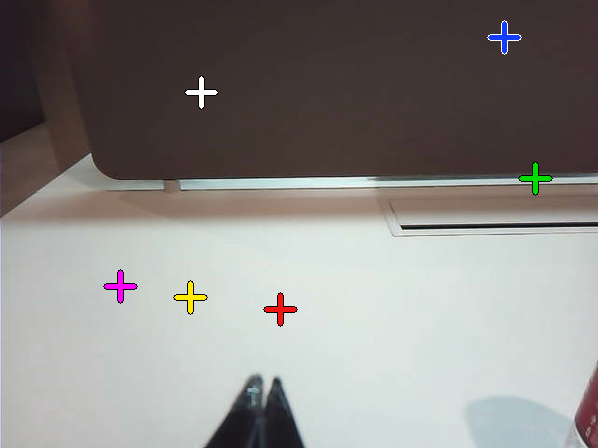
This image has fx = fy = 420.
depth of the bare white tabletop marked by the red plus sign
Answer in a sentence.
The camera sees the bare white tabletop marked by the red plus sign at a depth of 39.0 centimeters.

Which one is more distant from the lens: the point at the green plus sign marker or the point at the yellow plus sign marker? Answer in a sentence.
Depth comparison of the point at the green plus sign marker and the point at the yellow plus sign marker: the farther is the point at the green plus sign marker.

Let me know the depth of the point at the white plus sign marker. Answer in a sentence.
The range from the camera to the point at the white plus sign marker is 56.7 centimeters.

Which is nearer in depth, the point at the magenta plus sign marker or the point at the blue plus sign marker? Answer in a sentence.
Depth-wise, of the point at the magenta plus sign marker and the point at the blue plus sign marker, the nearer is the point at the magenta plus sign marker.

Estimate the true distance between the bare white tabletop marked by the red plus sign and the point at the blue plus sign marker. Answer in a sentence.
Measured point to point, the bare white tabletop marked by the red plus sign and the point at the blue plus sign marker are 43.8 centimeters apart.

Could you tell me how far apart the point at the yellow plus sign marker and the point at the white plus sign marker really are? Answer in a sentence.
The 3D distance between the point at the yellow plus sign marker and the point at the white plus sign marker comes to 29.5 centimeters.

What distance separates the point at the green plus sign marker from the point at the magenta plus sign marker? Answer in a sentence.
The real-world distance between the point at the green plus sign marker and the point at the magenta plus sign marker is approximately 59.9 centimeters.

